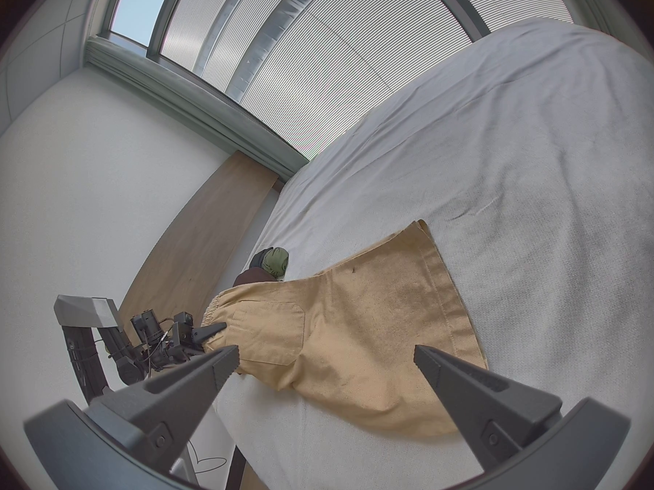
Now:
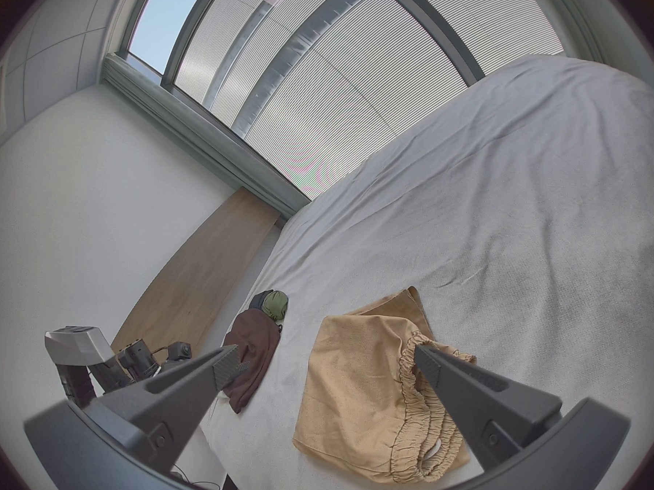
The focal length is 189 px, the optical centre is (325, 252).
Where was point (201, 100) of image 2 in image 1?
[191, 68]
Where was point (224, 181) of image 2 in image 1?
[219, 146]
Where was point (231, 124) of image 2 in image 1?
[223, 90]
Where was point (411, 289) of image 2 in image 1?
[421, 222]
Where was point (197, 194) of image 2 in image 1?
[191, 161]
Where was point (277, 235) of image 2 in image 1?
[276, 197]
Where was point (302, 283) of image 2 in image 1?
[303, 236]
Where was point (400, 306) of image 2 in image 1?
[408, 240]
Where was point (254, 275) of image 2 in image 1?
[254, 237]
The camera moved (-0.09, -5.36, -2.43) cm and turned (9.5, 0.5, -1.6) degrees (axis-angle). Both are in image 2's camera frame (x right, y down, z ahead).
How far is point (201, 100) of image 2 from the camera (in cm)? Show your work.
In image 1: (191, 68)
Lens distortion: too large to triangulate
Depth by eye ≈ 104.7 cm
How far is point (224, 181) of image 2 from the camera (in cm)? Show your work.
In image 1: (219, 146)
Lens distortion: too large to triangulate
Depth by eye ≈ 136.3 cm
